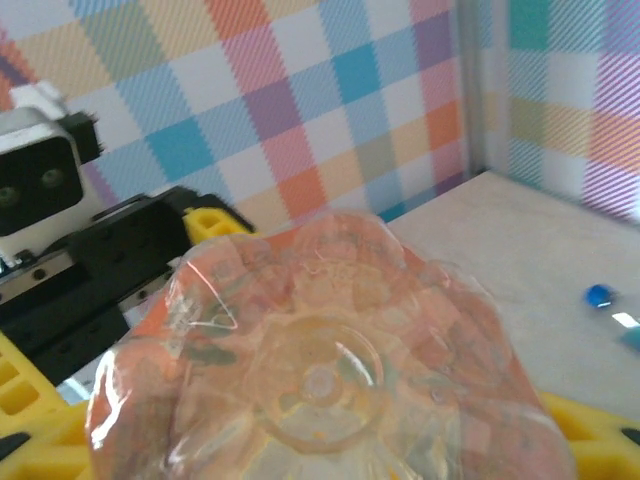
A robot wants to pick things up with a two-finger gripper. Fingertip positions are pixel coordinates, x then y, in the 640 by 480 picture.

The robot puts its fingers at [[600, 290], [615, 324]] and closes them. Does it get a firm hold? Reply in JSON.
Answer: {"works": true}

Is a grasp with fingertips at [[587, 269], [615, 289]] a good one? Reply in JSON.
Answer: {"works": false, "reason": "misses"}

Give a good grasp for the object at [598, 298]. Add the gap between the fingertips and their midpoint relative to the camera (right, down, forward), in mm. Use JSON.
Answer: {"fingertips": [[574, 315], [625, 296]], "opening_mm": 73, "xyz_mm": [378, 86, 518]}

